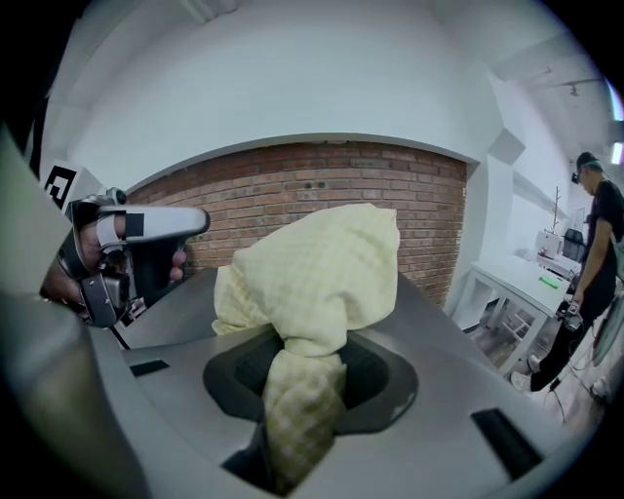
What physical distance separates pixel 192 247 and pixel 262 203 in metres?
0.598

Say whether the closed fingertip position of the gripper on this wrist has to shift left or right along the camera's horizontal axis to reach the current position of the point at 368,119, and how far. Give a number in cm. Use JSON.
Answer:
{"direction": "right", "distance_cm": 26.4}

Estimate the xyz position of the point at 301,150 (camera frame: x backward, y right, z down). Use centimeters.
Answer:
(-67.9, -5.2, -52.6)

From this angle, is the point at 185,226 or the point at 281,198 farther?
the point at 281,198

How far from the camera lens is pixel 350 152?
67.7 cm

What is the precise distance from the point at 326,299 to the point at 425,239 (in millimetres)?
1035

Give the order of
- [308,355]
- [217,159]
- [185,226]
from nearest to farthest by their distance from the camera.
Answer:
[308,355]
[185,226]
[217,159]

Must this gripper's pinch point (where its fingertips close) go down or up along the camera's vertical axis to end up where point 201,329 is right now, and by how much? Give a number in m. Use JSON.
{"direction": "down", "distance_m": 0.193}

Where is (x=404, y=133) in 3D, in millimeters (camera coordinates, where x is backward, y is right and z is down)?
(-519, 441, -564)

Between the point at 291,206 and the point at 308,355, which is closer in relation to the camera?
the point at 308,355

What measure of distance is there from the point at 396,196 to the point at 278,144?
0.693m

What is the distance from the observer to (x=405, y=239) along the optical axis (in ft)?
2.661

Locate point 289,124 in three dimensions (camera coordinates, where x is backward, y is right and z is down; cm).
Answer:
(-53.0, -10.0, -56.4)

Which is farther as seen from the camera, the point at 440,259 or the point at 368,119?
the point at 440,259

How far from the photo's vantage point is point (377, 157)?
0.678 meters

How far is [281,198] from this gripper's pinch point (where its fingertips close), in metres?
0.749

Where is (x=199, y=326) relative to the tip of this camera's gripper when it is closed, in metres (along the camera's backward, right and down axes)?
(-0.267, -0.354, 0.191)

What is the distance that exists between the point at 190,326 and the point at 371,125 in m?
1.070

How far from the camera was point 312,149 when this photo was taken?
67.7cm

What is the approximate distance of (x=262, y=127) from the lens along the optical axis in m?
0.533

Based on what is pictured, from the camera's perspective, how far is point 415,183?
0.711 m

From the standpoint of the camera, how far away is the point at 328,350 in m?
0.074

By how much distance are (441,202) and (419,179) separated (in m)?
0.220

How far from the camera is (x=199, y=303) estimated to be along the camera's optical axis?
0.493m

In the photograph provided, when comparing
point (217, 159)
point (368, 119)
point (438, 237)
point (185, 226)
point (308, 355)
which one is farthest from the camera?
point (438, 237)

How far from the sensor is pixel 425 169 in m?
0.680

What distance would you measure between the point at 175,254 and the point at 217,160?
0.866 m
